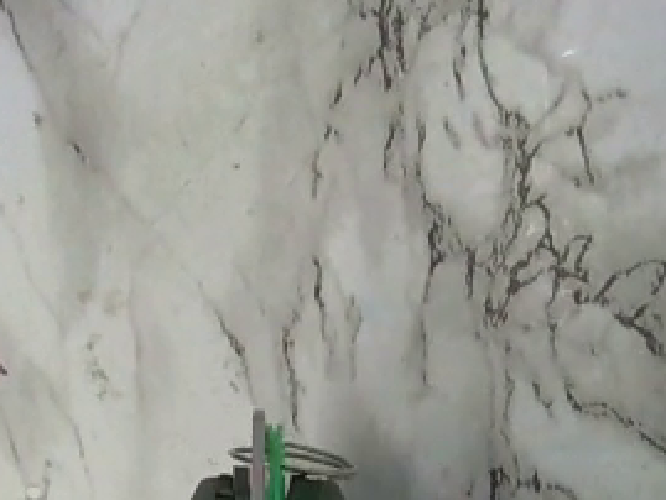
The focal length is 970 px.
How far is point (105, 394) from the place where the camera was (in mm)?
192

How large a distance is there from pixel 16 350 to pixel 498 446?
10.9cm

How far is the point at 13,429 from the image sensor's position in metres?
0.206

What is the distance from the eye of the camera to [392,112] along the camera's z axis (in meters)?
0.159

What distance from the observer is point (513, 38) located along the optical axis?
0.488ft

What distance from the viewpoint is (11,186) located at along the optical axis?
0.674 feet

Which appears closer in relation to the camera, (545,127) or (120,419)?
(545,127)

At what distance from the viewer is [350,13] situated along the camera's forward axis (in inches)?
6.43

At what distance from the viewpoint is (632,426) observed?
138mm

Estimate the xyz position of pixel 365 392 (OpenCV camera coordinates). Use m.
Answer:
(0.005, 0.024, 0.161)

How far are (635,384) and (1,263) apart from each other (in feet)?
0.441

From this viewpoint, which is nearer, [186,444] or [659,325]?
[659,325]

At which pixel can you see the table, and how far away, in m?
(513,21), 0.149 m

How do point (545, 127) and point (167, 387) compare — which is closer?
point (545, 127)

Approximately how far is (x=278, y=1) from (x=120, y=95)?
0.038 m

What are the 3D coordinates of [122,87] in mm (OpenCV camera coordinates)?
(-40, -30, 189)

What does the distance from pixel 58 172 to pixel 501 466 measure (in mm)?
107

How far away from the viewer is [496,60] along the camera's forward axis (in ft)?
0.492
